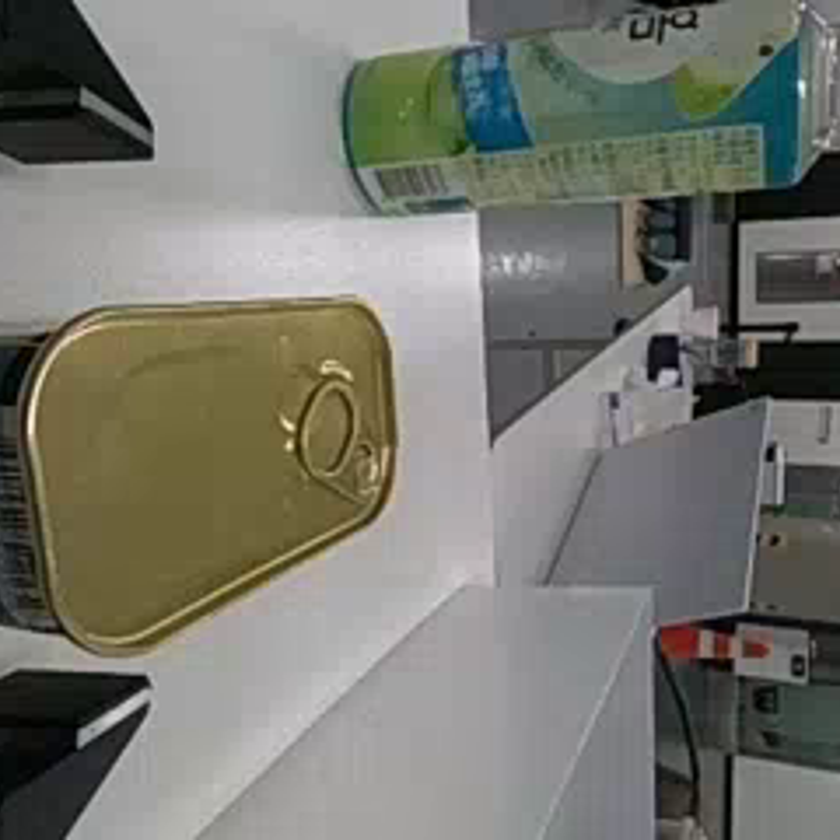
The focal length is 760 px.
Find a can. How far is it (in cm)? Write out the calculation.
Location: (134, 456)
Endpoints: (129, 308), (144, 647)
Apparent span = sqrt((144 - 129)^2 + (647 - 308)^2) = 339 px
Physical span: about 5.6 cm
Distance = focal length * physical span / apparent span = 760 * 5.6 / 339 = 12.6 cm
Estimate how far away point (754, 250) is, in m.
10.260
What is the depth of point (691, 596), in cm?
69.5
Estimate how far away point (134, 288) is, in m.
0.181
